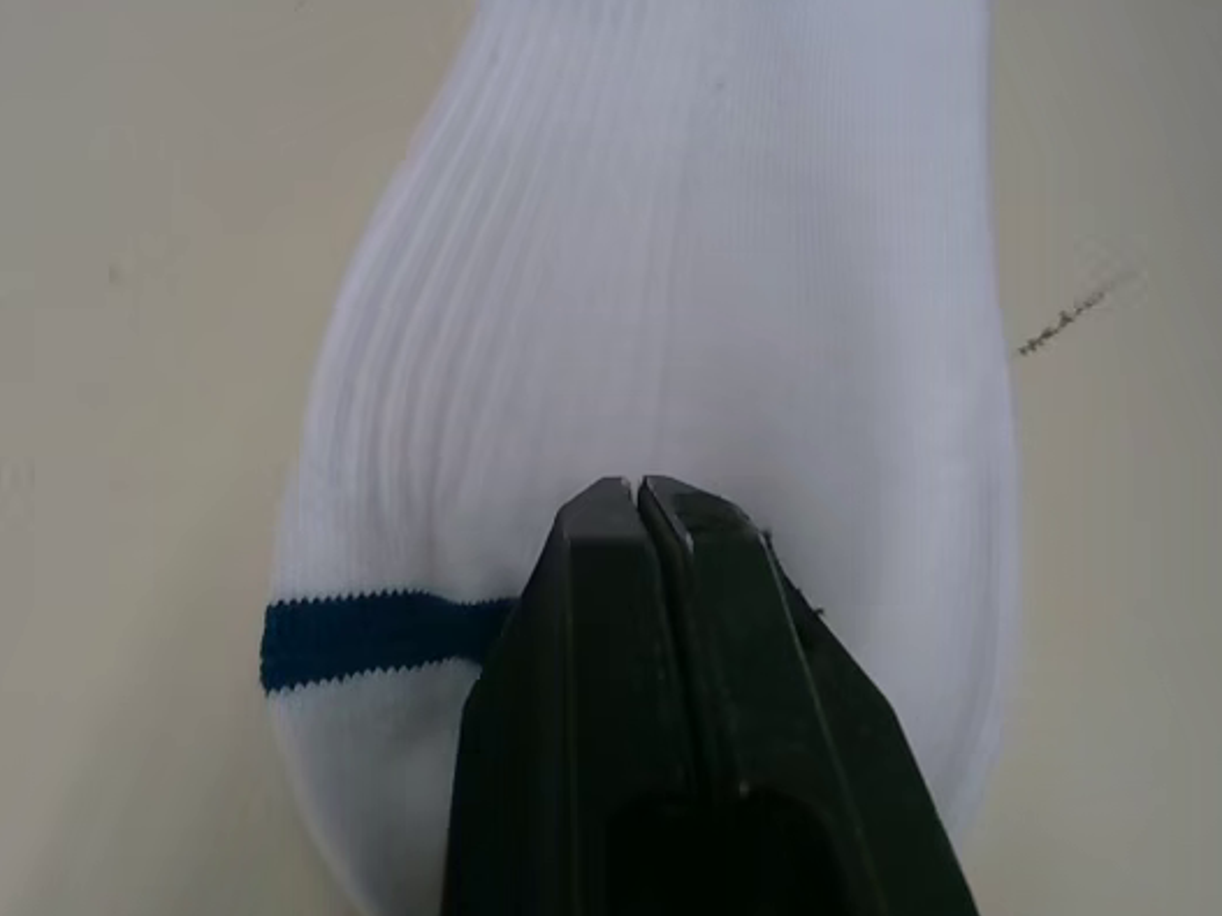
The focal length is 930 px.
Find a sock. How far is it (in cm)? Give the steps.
Pixel: (680, 235)
Edge pixels: (309, 415), (1009, 415)
Apparent size = 1009 − 309 = 700 px
Actual size ≈ 7.7 cm
Distance = focal length × actual size ÷ apparent size = 930 × 7.7 ÷ 700 = 10.2 cm
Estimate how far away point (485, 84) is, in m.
0.123
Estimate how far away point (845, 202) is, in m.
0.115
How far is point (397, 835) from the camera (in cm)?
8.0
